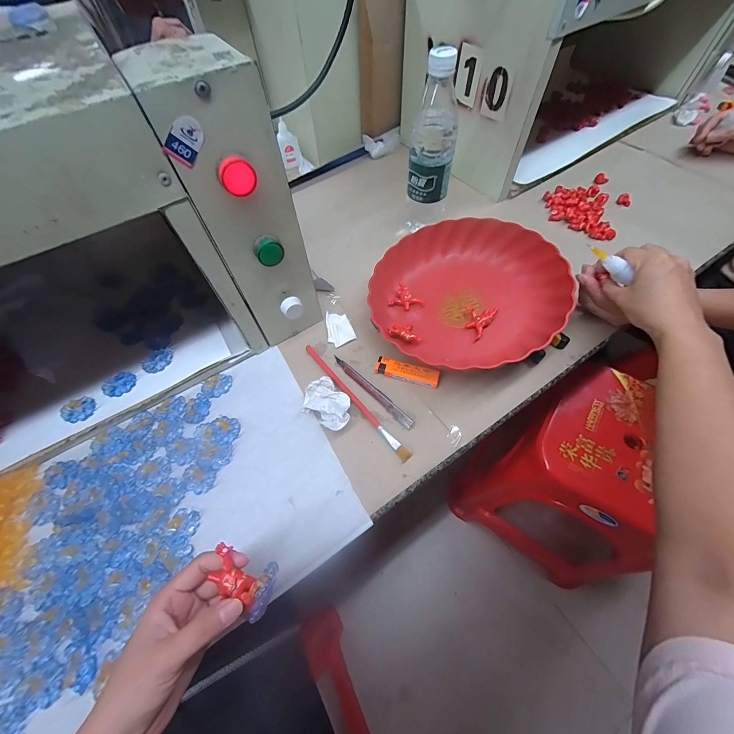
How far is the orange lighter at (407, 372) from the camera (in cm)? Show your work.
Edge pixels: (375, 364), (439, 380)
Physical span ≈ 8.3 cm
Span in the image = √((439 − 375)² + (380 − 364)²) = 66 px
Focal length ≈ 320 px
Depth = focal length × physical span / span in the image = 320 × 8.3 / 66 = 40.2 cm
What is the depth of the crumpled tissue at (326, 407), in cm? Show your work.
Edge pixels: (307, 386), (349, 420)
Physical span ≈ 6.4 cm
Span in the image = √((349 − 307)² + (420 − 386)²) = 54 px
Depth = focal length × physical span / span in the image = 320 × 6.4 / 54 = 37.9 cm
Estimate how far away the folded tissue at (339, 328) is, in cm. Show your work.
Edge pixels: (336, 313), (336, 348)
Physical span ≈ 4.9 cm
Span in the image = 348 − 313 = 35 px
Depth = focal length × physical span / span in the image = 320 × 4.9 / 35 = 44.8 cm
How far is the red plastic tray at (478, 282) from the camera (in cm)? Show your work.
Edge pixels: (368, 292), (577, 292)
Physical span ≈ 28.2 cm
Span in the image = 577 − 368 = 209 px
Depth = focal length × physical span / span in the image = 320 × 28.2 / 209 = 43.2 cm
